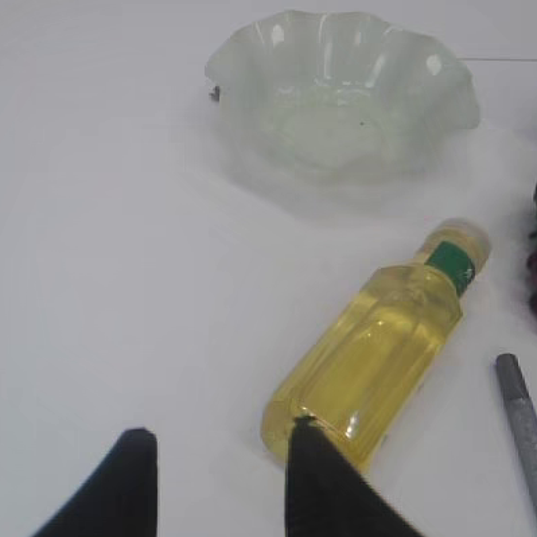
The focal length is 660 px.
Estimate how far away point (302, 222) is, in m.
0.508
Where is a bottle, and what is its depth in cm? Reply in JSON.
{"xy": [357, 377], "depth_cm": 35.6}
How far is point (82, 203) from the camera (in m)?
0.512
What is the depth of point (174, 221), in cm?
50.4
